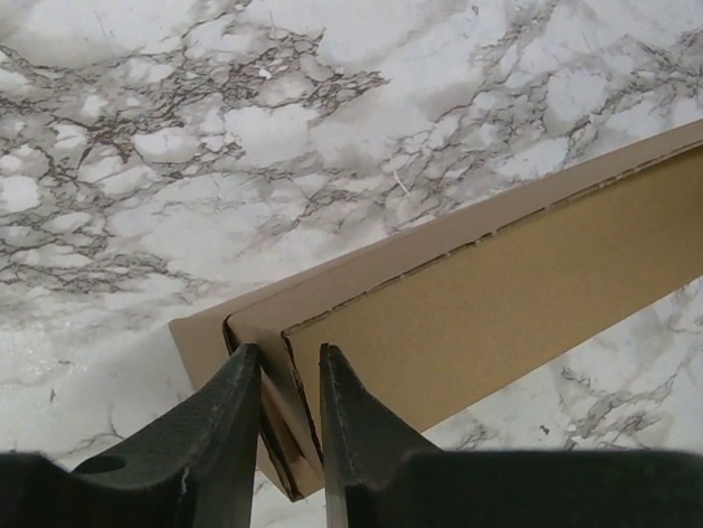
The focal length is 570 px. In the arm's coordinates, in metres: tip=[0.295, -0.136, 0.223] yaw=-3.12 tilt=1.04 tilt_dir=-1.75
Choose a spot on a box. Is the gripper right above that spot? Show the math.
Box: pixel (459, 303)
Going straight down, the gripper lands at: (281, 356)
Error right in the image: about 0.068 m
Error up in the image: about 0.018 m
Image right, in the arm's axes = (cos(yaw), sin(yaw)) = (cos(-3.12), sin(-3.12)) = (-1.000, -0.022)
Image up, in the arm's axes = (-sin(yaw), cos(yaw)) = (0.022, -1.000)
Move = error right * image right + error up * image up = 0.068 * (-1.000, -0.022) + 0.018 * (0.022, -1.000) = (-0.068, -0.019) m
New position = tip + move = (0.295, -0.136) + (-0.068, -0.019) = (0.227, -0.155) m
Distance to move = sqrt((-0.068)^2 + (-0.019)^2) = 0.071 m
Lined up (within 0.02 m)? 0.071 >= 0.02, so no
